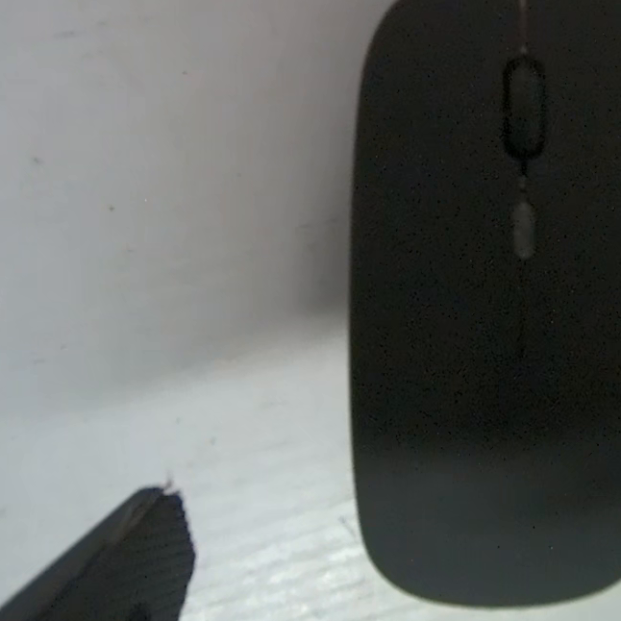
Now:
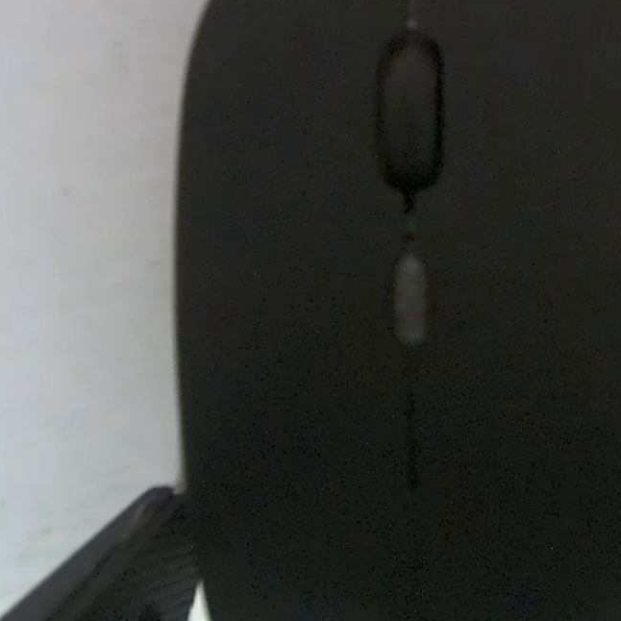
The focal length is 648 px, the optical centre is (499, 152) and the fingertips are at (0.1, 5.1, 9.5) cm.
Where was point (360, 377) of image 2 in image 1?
[485, 285]
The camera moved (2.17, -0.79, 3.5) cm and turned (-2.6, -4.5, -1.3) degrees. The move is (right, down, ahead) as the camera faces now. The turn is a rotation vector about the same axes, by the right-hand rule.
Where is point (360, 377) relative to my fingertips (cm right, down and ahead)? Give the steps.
In image 1: (485, 285)
Lens distortion: small
With the camera's turn undone = (485, 285) rotated by (2.6, 4.5, 1.3) degrees = (533, 255)
Shift in x = 533 - 360 = 173 px
Pixels from centre = 533 - 499 = 34 px
Depth = (focal length * move right - pixels from centre * move ahead) / shift = (648 * 2.17 - 34 * 3.5) / 173 = (1406.16 - 119) / 173 = 1287.16 / 173 = 7.4 cm
Right of the camera ~ -1.6 cm
Down from the camera ~ 2.4 cm
Offset = (right, down, depth) - fingertips = (-1.6, 2.4, 7.4) - (0.1, 5.1, 9.5) = (-1.7, -2.7, -2.1) cm
If I closed now, would that point be between the fingertips? no
